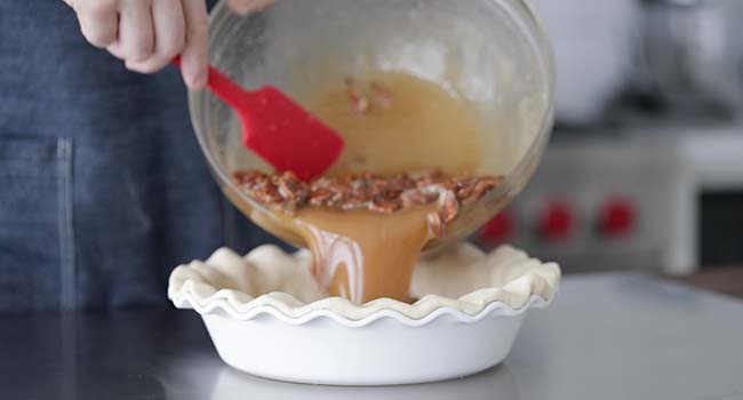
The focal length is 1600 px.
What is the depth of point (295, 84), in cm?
120.6
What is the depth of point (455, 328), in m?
1.010
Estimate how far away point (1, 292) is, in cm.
133.1
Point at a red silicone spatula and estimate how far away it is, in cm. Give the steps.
Location: (279, 128)
Edges: (176, 58), (332, 165)
Span in the image = √((332 - 176)² + (165 - 58)²) = 189 px
Real span ≈ 13.6 cm
Depth = focal length · real span / span in the image = 1600 · 13.6 / 189 = 115.1 cm
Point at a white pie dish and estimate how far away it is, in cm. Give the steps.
Location: (370, 334)
Edges: (178, 306), (552, 296)
Span in the image = √((552 - 178)² + (306 - 296)²) = 374 px
Real span ≈ 23.8 cm
Depth = focal length · real span / span in the image = 1600 · 23.8 / 374 = 101.8 cm
